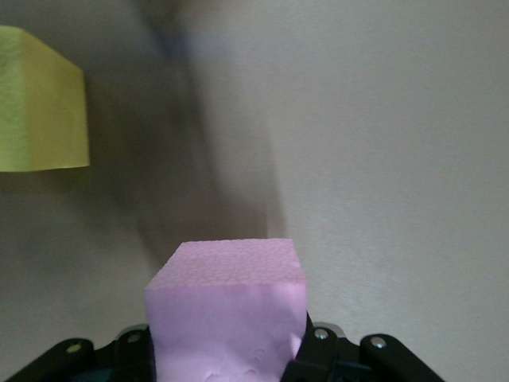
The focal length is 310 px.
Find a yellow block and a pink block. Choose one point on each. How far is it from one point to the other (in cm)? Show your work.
Yellow block: pixel (40, 99), depth ≈ 13.7 cm
Pink block: pixel (227, 302), depth ≈ 11.2 cm
Difference across the image ≈ 11.9 cm
Depth difference = 13.7 - 11.2 = 2.5 cm
Total distance = sqrt(difference across the image^2 + depth difference^2) = sqrt(11.9^2 + 2.5^2) = 12.2 cm
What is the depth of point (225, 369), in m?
0.11
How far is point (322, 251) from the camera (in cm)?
20.0
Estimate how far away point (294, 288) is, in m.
0.11
